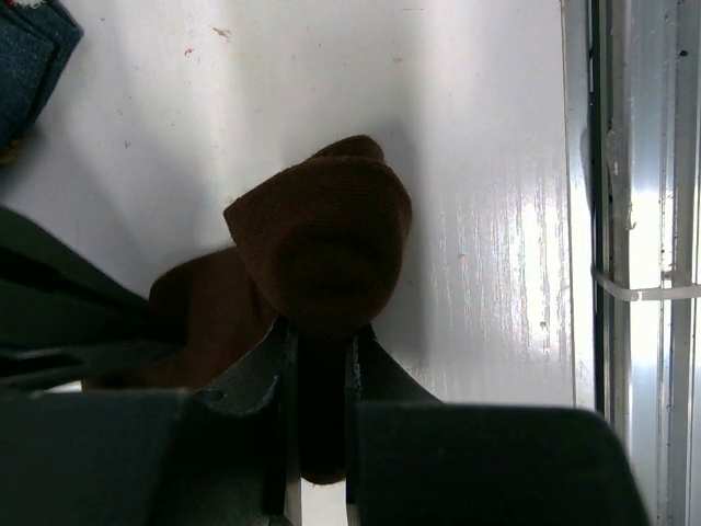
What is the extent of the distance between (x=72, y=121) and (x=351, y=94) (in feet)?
0.368

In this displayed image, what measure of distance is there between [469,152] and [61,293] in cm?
13.2

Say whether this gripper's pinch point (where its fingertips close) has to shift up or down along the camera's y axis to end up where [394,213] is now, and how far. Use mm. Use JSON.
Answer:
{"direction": "up", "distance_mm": 31}

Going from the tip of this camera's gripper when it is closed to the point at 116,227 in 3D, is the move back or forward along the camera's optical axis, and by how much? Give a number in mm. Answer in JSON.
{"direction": "forward", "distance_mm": 24}

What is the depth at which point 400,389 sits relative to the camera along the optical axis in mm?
80

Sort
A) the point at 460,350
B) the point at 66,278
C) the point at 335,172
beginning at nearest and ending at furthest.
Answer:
1. the point at 335,172
2. the point at 66,278
3. the point at 460,350

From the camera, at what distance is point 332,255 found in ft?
0.356

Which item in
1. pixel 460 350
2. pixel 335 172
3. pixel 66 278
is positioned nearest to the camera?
pixel 335 172

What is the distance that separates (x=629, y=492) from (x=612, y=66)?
0.133 metres

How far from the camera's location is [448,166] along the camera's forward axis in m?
0.142

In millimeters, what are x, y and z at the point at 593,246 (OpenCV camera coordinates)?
(79, -6, 138)

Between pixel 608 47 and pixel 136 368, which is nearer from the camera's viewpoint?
pixel 608 47

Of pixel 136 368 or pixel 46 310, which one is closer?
pixel 46 310

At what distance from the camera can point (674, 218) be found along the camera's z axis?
12.9 cm

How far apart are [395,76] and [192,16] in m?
0.075

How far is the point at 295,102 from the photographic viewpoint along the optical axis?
14.8 cm

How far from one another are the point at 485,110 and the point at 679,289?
83mm

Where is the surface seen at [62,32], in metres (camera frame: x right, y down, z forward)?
(-0.104, -0.085, 0.155)

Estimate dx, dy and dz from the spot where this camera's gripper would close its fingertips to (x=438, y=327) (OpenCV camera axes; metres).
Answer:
(0.038, 0.004, 0.005)

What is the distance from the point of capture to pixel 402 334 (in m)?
0.158

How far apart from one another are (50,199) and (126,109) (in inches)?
2.12

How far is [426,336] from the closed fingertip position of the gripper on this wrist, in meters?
0.036

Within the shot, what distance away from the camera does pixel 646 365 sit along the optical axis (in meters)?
0.140

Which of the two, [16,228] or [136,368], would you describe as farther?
[136,368]

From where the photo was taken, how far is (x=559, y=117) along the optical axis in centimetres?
13.2

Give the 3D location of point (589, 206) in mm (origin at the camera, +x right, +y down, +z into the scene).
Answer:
(77, -19, 135)

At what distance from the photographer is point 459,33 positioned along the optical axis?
0.132 meters
